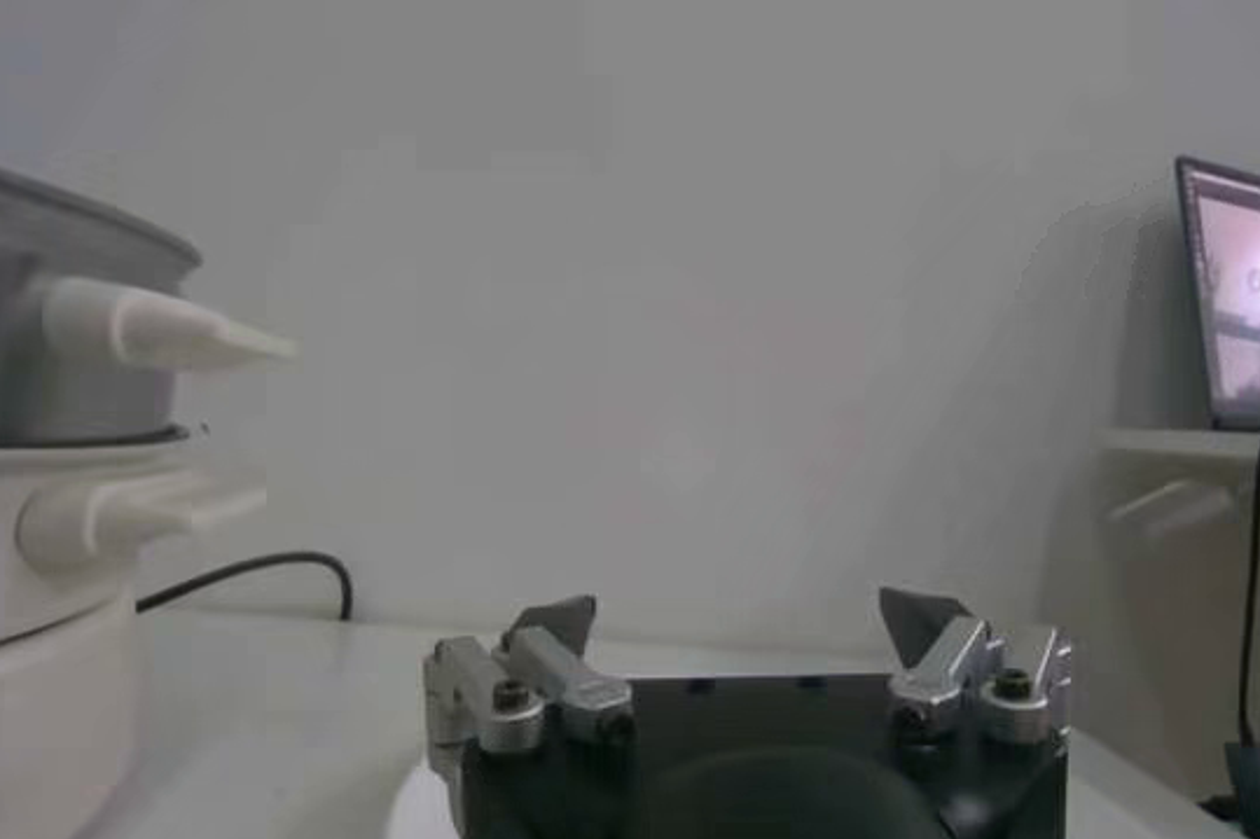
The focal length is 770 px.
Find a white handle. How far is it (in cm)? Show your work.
Location: (115, 323)
Edge pixels: (161, 367), (175, 298)
Apparent size = √((175 − 161)² + (367 − 298)²) = 70 px
True size ≈ 2.2 cm
Depth = focal length × true size / apparent size = 770 × 2.2 / 70 = 24.2 cm
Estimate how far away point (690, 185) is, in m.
0.623
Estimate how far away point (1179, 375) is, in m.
0.756
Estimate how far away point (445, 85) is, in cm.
57.0
